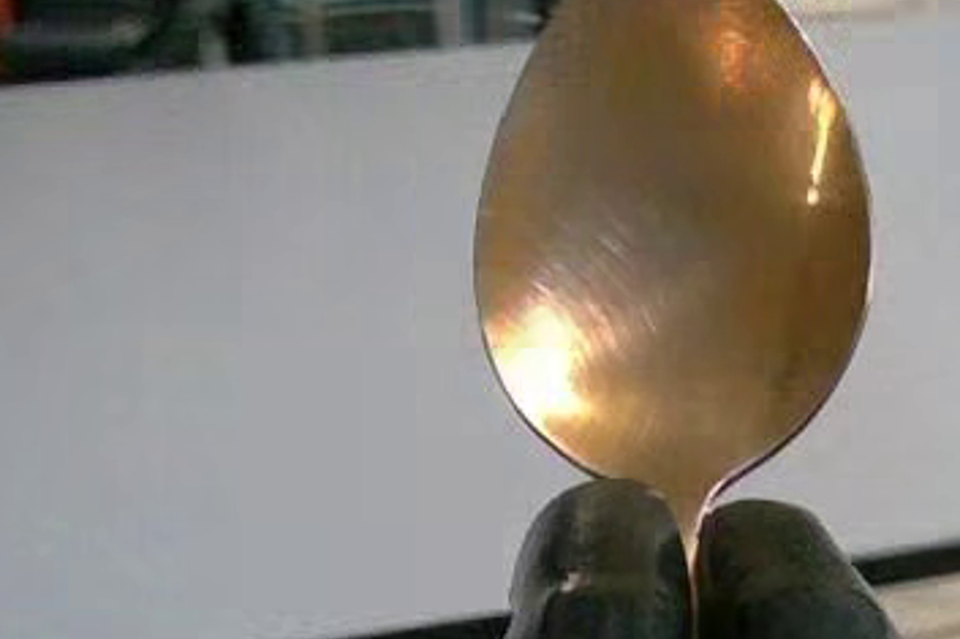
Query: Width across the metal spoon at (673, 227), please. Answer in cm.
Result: 4.6 centimeters
